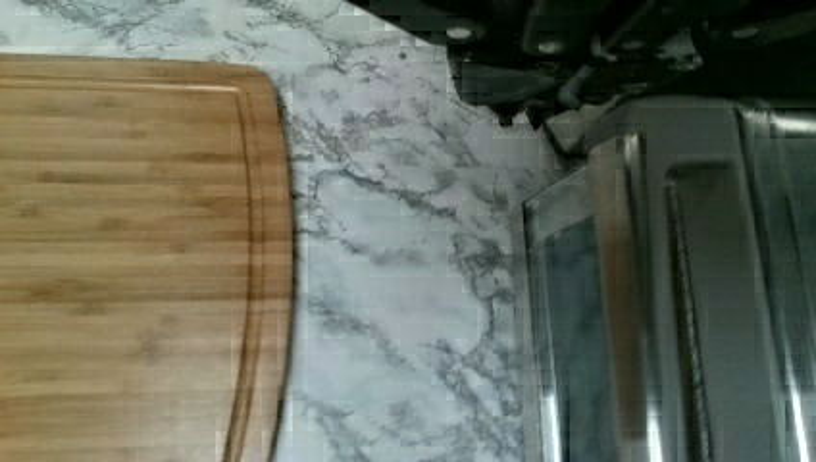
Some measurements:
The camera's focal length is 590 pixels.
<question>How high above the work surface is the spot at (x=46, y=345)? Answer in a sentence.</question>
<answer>It's 1.6cm up.</answer>
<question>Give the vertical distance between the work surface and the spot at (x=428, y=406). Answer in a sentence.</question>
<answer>Its height is 0.0cm.</answer>
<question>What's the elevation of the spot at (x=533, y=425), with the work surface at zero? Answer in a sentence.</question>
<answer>It's 4.4cm up.</answer>
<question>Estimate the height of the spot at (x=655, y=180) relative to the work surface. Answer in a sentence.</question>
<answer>It's 21.9cm up.</answer>
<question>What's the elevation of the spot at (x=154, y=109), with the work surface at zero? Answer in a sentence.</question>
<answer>Its height is 1.8cm.</answer>
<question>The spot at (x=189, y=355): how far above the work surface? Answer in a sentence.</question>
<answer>It's 1.8cm up.</answer>
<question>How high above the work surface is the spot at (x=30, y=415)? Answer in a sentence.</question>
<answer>It's 1.5cm up.</answer>
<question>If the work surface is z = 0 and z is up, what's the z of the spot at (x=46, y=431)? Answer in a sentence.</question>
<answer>It's 1.5cm up.</answer>
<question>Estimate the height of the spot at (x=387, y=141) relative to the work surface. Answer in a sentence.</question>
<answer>It's 0.0cm up.</answer>
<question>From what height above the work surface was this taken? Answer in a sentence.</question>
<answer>It's 39.4cm up.</answer>
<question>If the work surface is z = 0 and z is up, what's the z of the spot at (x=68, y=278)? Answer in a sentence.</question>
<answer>It's 1.7cm up.</answer>
